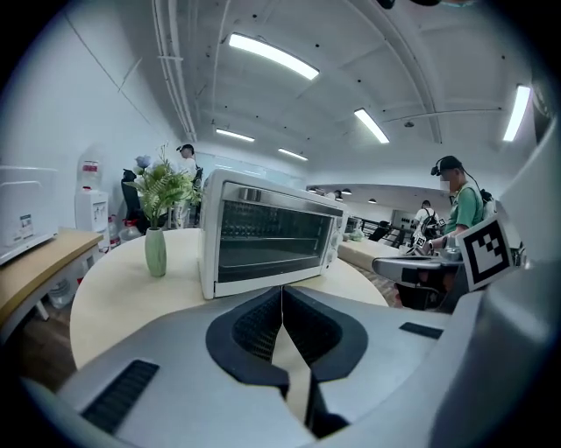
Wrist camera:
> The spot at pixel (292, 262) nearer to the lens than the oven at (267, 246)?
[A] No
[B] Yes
[A]
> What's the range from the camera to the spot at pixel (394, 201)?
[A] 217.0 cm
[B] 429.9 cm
[B]
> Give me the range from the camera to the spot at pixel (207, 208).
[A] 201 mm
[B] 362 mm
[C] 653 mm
[A]
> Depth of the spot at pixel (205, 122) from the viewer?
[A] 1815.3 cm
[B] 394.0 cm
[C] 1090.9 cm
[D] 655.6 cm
[B]
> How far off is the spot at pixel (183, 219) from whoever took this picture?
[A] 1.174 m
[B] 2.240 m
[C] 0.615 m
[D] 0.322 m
[B]
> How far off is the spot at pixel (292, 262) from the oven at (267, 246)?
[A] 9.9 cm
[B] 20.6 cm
[A]
